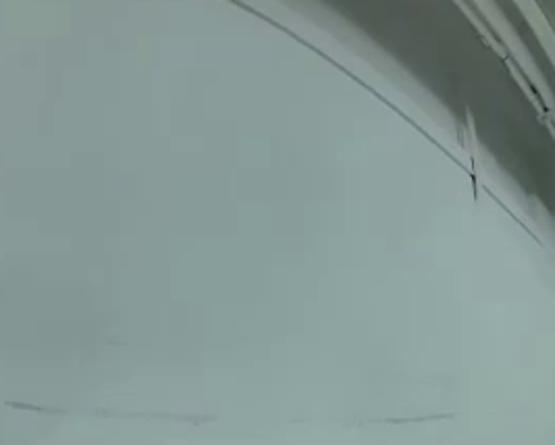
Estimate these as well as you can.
Operator: From the camera, how far is pixel (468,327) (centimetres)? No need to be exact. Just the number.
Robot: 86
Operator: Give the depth of pixel (200,339) relative to the camera. Answer in centimetres. No need to be exact. Just the number.
Robot: 54
Operator: Find the depth of pixel (383,342). Answer in centimetres. No need to be exact. Just the number.
Robot: 69
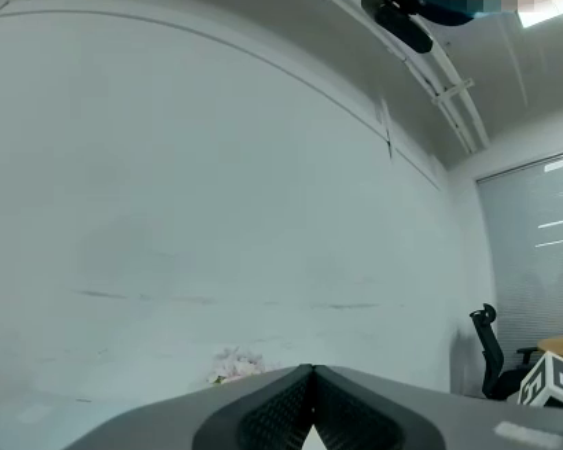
Operator: From the camera, how far is pixel (176,104) (centimetres)? No need to be exact. Just the number.
Robot: 63
Operator: Give the depth of pixel (412,376) relative to the camera. Answer in centimetres. No need to be exact. Just the number.
Robot: 78
Operator: Find the depth of pixel (203,354). Answer in centimetres. No need to be exact. Just the number.
Robot: 45
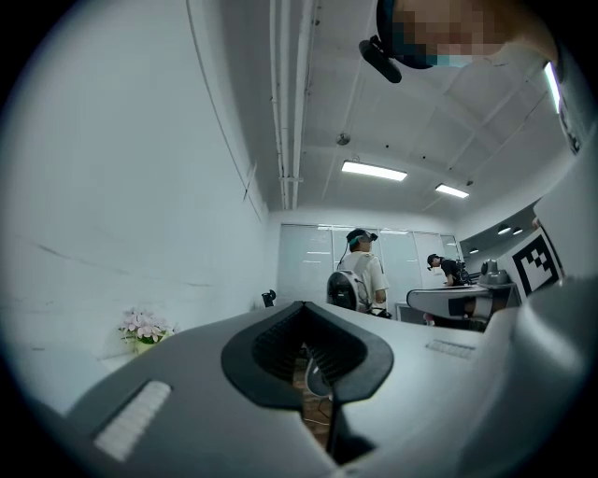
Operator: From the camera, how far is pixel (389,186) (centimetres)? No need to be exact. Just the number.
Robot: 310
Operator: Give the depth of pixel (276,266) relative to the camera. Answer in centimetres. No need to be exact. Just the number.
Robot: 248
Operator: Find the depth of pixel (230,171). Answer in centimetres. No need to be exact. Just the number.
Robot: 109
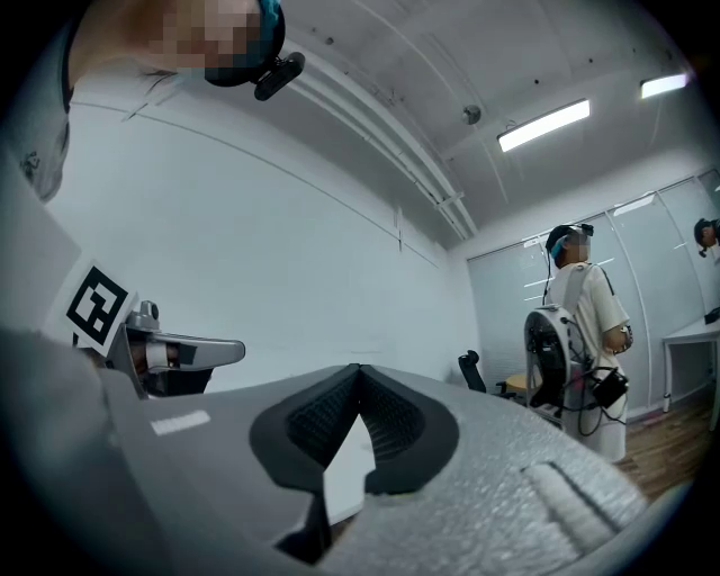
Operator: From the camera, how far is pixel (345,359) (centimetres)? No need to be exact. Just the number.
Robot: 94
Operator: Give the depth of pixel (334,323) relative to the camera. Answer in centimetres. No need to be exact. Just the number.
Robot: 96
Operator: Find the depth of pixel (381,271). Answer in centimetres. No need to be exact. Just the number.
Robot: 134
